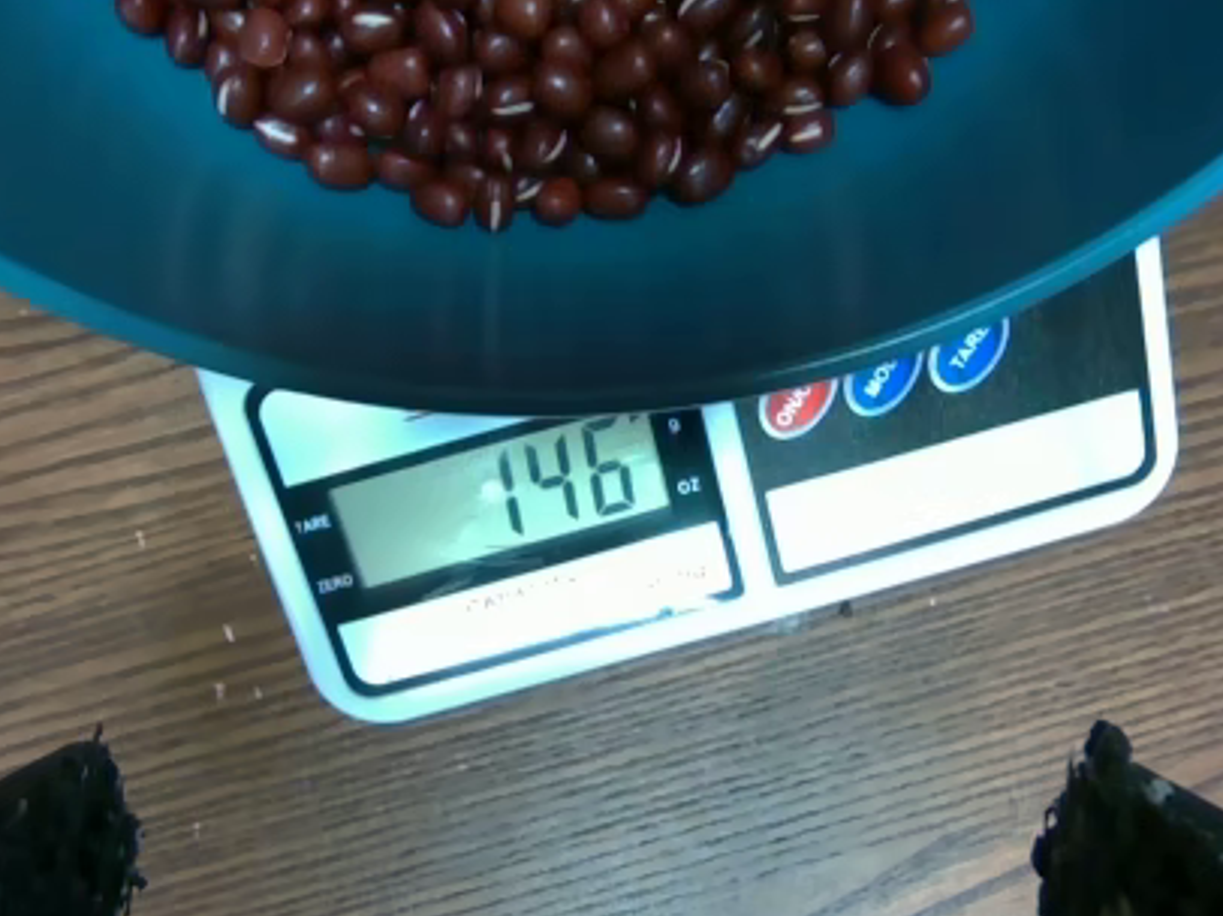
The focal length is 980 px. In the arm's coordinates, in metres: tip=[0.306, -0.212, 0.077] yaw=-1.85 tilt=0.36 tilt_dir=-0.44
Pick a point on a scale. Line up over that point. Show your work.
Scale: at (504, 549)
Spot straight below the gripper: (582, 617)
Gap right in the picture: about -0.013 m
Gap up in the picture: about 0.012 m
Picture right, in the arm's axes = (cos(yaw), sin(yaw)) = (cos(-1.85), sin(-1.85)) = (-0.276, -0.961)
Picture up, in the arm's axes = (-sin(yaw), cos(yaw)) = (0.961, -0.276)
Move = gap right * picture right + gap up * picture up = -0.013 * (-0.276, -0.961) + 0.012 * (0.961, -0.276) = (0.015, 0.009) m
Goal = tip + move = (0.306, -0.212) + (0.015, 0.009) = (0.321, -0.203) m
Length of the move = sqrt(0.015^2 + 0.009^2) = 0.017 m
Lined up before the move (within 0.02 m)? 0.017 < 0.02, so yes
